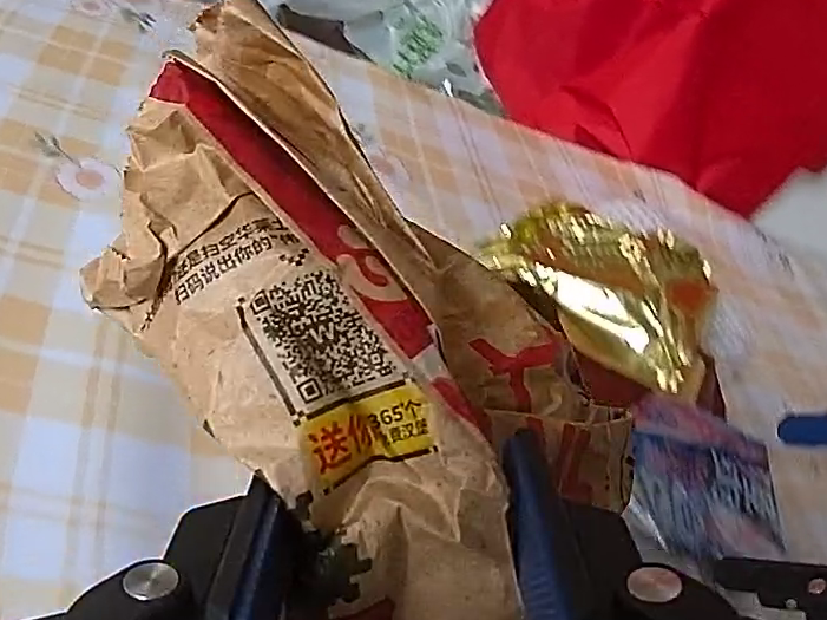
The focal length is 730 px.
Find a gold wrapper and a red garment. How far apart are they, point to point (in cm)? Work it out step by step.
Gold wrapper: pixel (629, 297), depth ≈ 34.9 cm
Red garment: pixel (708, 25), depth ≈ 51.6 cm
Offset across the image ≈ 24.1 cm
Depth offset = 51.6 - 34.9 = 16.7 cm
Distance = sqrt(offset across the image^2 + depth offset^2) = sqrt(24.1^2 + 16.7^2) = 29.3 cm
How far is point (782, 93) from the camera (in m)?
0.56
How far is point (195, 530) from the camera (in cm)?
9.1
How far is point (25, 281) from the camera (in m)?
0.24
